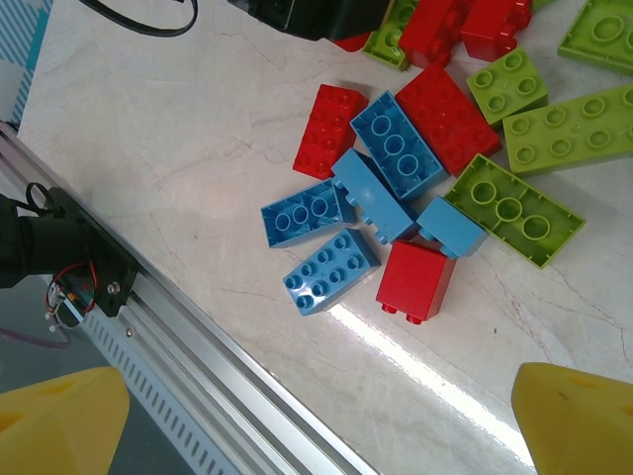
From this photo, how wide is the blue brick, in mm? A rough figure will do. 33 millimeters.
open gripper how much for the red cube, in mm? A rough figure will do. 37 millimeters.
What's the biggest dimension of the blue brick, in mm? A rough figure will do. 66 millimeters.
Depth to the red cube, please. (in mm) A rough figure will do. 222 millimeters.
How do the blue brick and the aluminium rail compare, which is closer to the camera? The blue brick.
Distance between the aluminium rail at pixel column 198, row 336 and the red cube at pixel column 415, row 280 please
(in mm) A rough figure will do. 220 millimeters.
